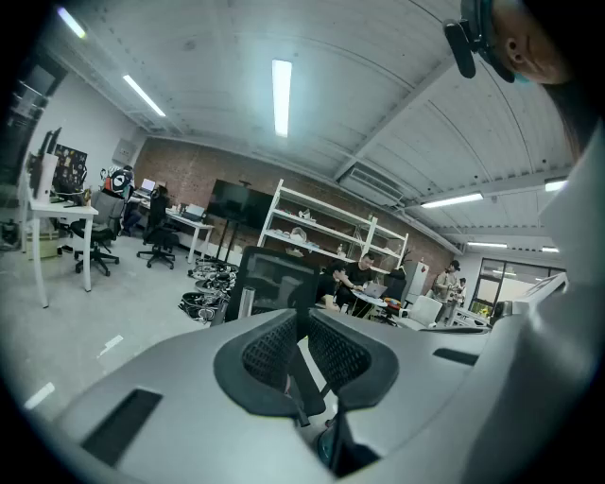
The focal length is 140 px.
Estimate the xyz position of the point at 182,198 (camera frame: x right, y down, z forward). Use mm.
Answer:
(-3011, -1058, 2975)

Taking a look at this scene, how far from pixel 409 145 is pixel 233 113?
3.30 metres

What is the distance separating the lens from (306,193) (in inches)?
135.15

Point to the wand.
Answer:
(248,300)

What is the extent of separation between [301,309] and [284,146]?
3419 millimetres

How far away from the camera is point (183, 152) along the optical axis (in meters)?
2.93

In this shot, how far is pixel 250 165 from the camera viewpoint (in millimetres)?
3230

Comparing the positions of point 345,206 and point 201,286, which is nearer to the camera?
point 201,286

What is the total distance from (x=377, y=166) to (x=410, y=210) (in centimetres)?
216.2

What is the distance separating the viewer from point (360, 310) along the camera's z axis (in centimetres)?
202.8

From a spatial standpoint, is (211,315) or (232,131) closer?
(211,315)

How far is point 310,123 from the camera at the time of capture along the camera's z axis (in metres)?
2.10

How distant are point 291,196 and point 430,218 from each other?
14.259ft

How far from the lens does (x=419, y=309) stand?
203.8 centimetres

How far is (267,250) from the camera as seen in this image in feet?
2.82

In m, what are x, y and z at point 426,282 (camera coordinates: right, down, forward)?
(4.446, 1.483, 4.052)

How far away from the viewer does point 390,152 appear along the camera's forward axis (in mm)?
2092
